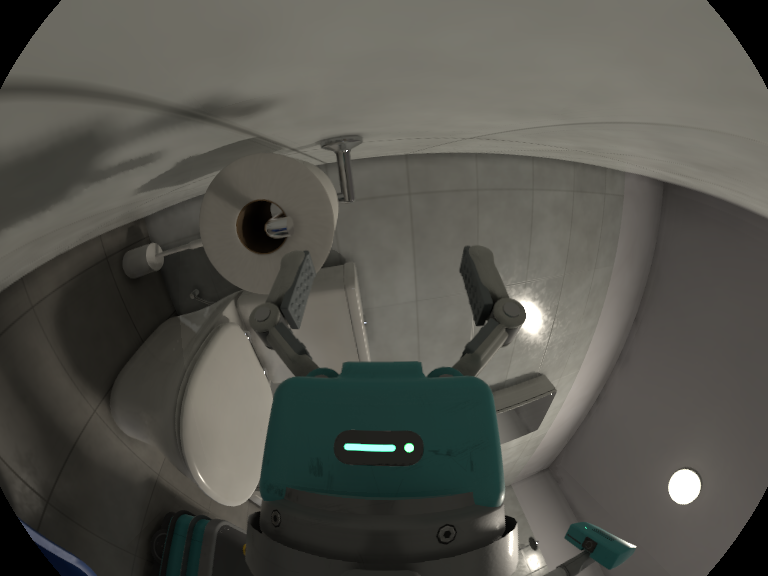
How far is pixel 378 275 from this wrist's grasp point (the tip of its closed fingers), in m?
0.795

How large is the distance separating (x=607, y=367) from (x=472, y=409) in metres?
2.450

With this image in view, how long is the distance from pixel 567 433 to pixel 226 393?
3.005 meters

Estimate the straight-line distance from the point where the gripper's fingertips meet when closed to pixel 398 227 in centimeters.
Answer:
75.5

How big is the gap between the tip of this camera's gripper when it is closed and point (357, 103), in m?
0.093

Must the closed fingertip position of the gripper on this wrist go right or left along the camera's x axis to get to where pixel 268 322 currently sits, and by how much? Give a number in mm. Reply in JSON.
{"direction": "left", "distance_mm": 43}

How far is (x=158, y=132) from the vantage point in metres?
0.070

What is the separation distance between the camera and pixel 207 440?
363mm

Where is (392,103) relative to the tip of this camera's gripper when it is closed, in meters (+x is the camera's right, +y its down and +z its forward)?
(0.004, -0.097, 0.010)

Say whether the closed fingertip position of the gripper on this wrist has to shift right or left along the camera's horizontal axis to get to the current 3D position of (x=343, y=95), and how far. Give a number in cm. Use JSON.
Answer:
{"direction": "left", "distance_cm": 2.1}

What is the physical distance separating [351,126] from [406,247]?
27.53 inches

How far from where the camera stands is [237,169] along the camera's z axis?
0.504 feet

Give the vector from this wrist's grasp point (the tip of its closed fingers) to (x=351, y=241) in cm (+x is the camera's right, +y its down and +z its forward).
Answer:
(-10.9, -14.0, 72.9)

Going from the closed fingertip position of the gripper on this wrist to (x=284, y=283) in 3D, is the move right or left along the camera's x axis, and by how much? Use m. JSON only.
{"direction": "left", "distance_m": 0.041}

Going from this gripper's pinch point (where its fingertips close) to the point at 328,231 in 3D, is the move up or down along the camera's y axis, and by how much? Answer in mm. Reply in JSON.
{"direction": "up", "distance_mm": 28}

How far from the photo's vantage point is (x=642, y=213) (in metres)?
0.964

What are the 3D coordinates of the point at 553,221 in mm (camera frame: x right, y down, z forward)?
(712, -279, 911)

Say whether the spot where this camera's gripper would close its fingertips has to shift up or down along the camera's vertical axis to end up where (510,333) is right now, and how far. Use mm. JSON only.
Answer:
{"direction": "down", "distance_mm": 30}

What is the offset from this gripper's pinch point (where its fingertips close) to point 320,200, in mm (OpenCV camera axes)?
(-46, -48, 55)

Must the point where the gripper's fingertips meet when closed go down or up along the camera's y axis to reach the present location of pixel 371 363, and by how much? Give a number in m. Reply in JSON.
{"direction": "down", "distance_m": 0.034}
